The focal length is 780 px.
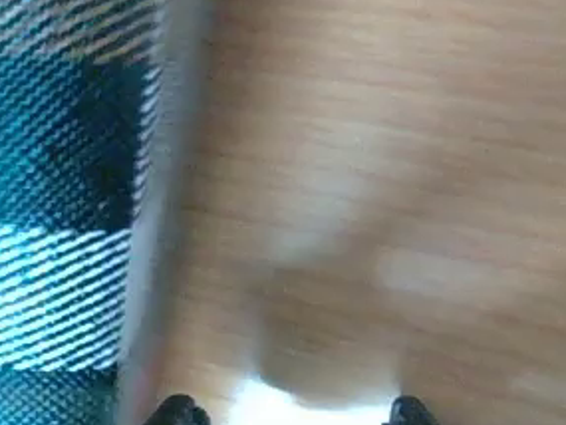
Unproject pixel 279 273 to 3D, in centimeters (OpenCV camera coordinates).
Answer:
(0.0, 0.7, 9.8)

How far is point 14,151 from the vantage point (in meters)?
0.074

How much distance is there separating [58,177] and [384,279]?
0.039 m

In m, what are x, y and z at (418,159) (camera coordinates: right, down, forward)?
(0.015, -0.006, 0.086)

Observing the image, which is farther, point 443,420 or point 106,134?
point 443,420

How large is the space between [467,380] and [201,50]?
0.163 feet

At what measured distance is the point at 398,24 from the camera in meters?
0.082

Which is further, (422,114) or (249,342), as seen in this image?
(249,342)

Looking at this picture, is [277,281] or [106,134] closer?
[106,134]

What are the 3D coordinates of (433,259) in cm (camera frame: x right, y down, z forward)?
(1.7, 0.5, 8.9)

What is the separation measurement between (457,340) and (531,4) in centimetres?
3.9

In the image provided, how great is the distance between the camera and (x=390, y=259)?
0.091 metres

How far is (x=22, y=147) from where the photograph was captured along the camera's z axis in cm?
7.4

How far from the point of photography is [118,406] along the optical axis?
3.45 inches

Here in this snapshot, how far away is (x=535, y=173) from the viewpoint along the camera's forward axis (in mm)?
81

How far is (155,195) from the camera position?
8.3cm

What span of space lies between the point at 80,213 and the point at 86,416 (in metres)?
0.024

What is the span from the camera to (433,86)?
82 millimetres

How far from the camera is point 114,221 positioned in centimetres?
7.8
